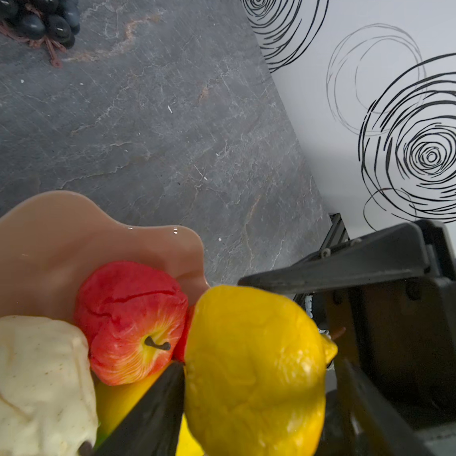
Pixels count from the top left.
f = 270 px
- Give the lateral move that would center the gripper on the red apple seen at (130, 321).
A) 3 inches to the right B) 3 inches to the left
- B)
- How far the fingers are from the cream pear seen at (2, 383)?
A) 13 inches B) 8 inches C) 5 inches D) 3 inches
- C)
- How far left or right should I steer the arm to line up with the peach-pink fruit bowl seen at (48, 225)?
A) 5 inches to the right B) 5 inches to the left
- B)
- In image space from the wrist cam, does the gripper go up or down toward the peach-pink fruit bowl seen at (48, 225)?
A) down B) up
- B)
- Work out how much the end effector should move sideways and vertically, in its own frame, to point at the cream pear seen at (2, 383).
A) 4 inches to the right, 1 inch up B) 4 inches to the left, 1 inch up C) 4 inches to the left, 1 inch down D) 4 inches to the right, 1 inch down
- C)
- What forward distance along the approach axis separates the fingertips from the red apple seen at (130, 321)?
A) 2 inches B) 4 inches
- A)
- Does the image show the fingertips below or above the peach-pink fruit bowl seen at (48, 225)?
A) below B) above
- A)
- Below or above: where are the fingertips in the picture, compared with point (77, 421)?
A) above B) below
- A)
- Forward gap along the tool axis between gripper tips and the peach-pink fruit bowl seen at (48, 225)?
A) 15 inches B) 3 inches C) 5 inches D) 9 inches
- B)
